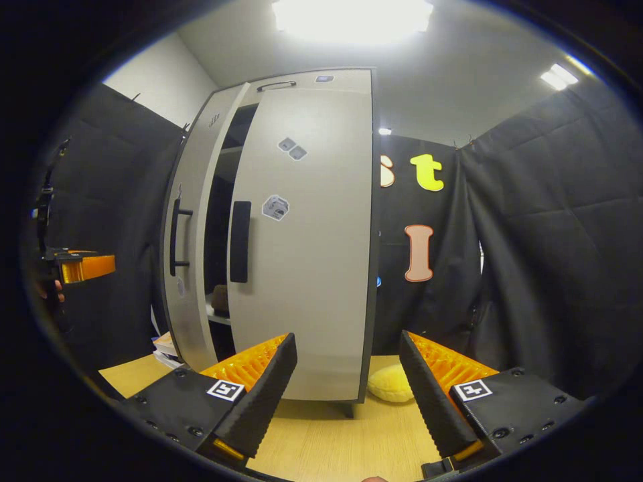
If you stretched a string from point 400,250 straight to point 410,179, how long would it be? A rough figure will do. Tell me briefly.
Around 47 cm, point to point.
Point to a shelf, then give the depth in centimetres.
219,318, 42 cm
